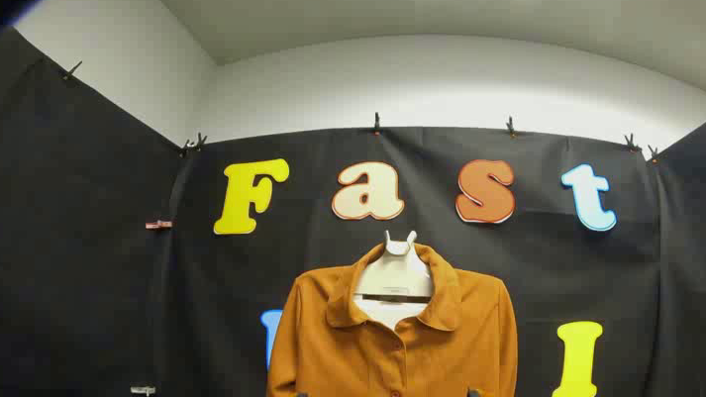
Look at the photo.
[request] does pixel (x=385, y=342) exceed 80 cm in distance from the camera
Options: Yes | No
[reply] No
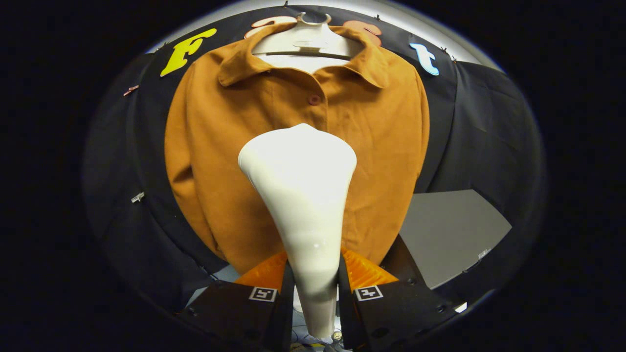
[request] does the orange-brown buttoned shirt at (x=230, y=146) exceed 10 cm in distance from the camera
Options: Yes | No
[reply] Yes
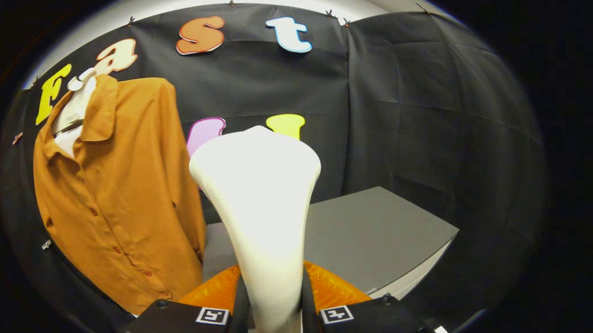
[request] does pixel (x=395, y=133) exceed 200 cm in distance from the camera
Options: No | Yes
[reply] No
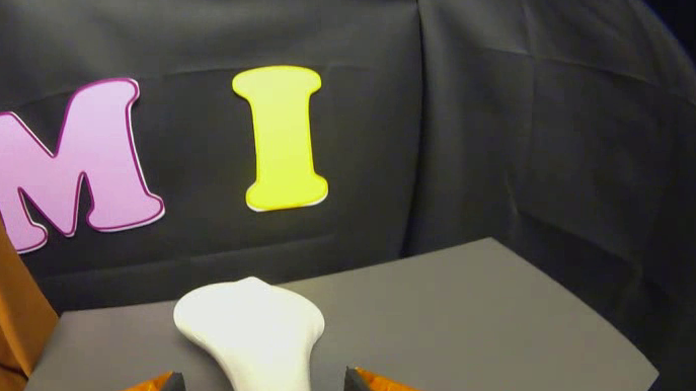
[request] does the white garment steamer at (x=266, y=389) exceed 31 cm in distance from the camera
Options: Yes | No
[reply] No
